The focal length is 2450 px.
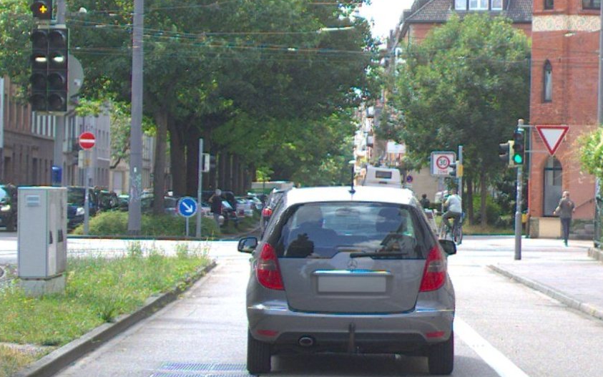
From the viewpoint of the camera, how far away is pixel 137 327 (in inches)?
1038

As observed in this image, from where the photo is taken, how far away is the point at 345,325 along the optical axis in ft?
64.9

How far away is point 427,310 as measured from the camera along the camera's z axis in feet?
65.2

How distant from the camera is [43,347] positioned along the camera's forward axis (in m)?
22.1

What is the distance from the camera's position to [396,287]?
19939 millimetres

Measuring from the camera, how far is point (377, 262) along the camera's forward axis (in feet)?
65.3

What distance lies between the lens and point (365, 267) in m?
19.9

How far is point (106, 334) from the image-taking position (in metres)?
24.3

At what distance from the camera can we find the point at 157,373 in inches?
809
